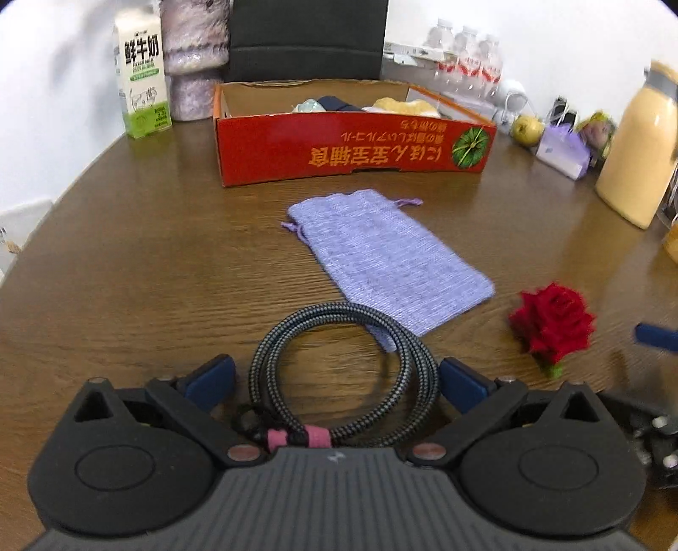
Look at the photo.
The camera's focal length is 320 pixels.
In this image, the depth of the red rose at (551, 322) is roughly 15.8 cm.
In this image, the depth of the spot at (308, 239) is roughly 22.1 cm.
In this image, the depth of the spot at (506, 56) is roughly 52.2 cm.
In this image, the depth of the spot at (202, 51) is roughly 37.0 cm.
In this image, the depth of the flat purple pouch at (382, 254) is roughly 21.8 cm.
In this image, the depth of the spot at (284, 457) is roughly 5.7 cm.
